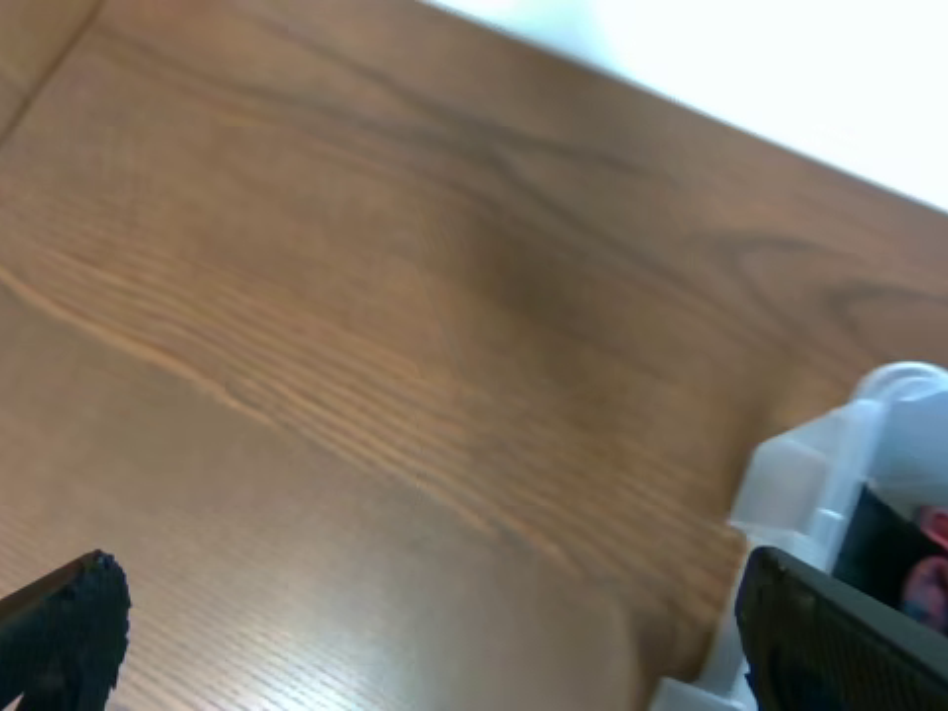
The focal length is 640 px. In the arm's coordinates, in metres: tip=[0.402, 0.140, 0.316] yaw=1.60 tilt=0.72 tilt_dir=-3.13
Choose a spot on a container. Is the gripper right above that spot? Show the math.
Container: pixel (931, 443)
Where the gripper would land: (407, 543)
Gap right in the picture ≈ 0.278 m
Gap up in the picture ≈ 0.054 m
Picture right, in the arm's axes = (cos(yaw), sin(yaw)) = (cos(1.60), sin(1.60)) = (-0.029, 1.000)
Picture up, in the arm's axes = (-sin(yaw), cos(yaw)) = (-1.000, -0.029)
Move = gap right · picture right + gap up · picture up = 0.278 · (-0.029, 1.000) + 0.054 · (-1.000, -0.029) = (-0.062, 0.276) m
Goal = tip + move = (0.402, 0.140) + (-0.062, 0.276) = (0.340, 0.416) m
Length of the move = √((-0.062)² + 0.276²) = 0.283 m
Lined up (within 0.02 m)? 0.283 ≥ 0.02, so no
